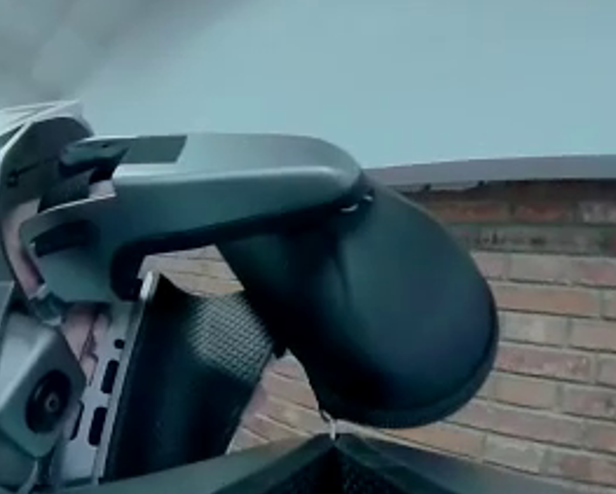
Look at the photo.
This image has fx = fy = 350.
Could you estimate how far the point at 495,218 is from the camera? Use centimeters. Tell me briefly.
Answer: From the lens, the point at 495,218 is about 67.3 centimeters away.
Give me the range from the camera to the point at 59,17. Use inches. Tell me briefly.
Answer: The point at 59,17 lies at roughly 100.7 inches from the camera.
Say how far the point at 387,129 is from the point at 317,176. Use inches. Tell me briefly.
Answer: Going straight from the point at 387,129 to the point at 317,176 covers 27.0 inches.
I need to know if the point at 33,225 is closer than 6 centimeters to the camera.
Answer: no
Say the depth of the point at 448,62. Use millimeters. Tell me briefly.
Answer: From the lens, the point at 448,62 is about 697 millimeters away.
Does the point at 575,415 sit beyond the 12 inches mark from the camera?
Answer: yes
